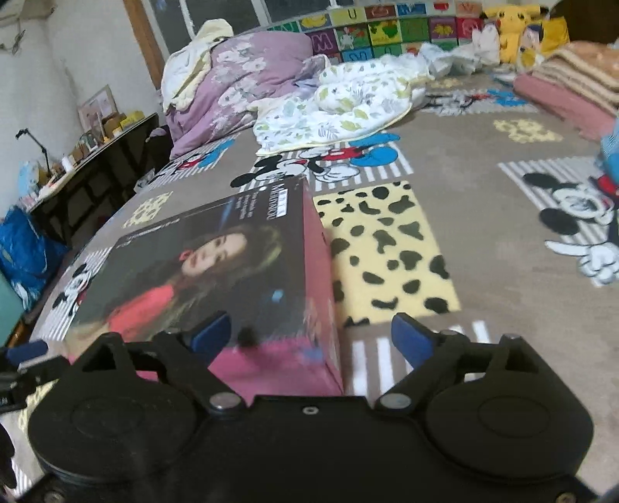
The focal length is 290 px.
Less than 200 cm between the lens and the surface at (266, 40)? Write 1 for yes and 0 for no.
1

Less than 200 cm between the lens and the surface at (379, 71)? Write 1 for yes and 0 for no.
1

Less than 300 cm between the lens and the surface at (66, 228)? Write 1 for yes and 0 for no.
1

Less than 50 cm between the lens and the surface at (378, 349)? Write 1 for yes and 0 for no.
1

Less than 50 cm between the lens and the surface at (241, 249)? Write 1 for yes and 0 for no.
1

